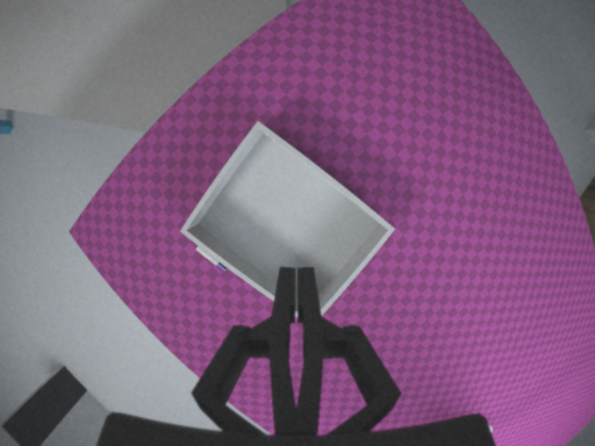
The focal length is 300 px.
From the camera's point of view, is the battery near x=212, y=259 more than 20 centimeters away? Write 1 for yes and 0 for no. 1
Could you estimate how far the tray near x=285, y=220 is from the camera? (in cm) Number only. 34.5
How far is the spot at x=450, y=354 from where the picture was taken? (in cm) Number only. 38.1
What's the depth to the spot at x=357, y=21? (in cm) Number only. 30.4
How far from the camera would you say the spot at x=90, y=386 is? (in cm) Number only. 116.9
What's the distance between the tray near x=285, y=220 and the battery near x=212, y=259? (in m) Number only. 0.099
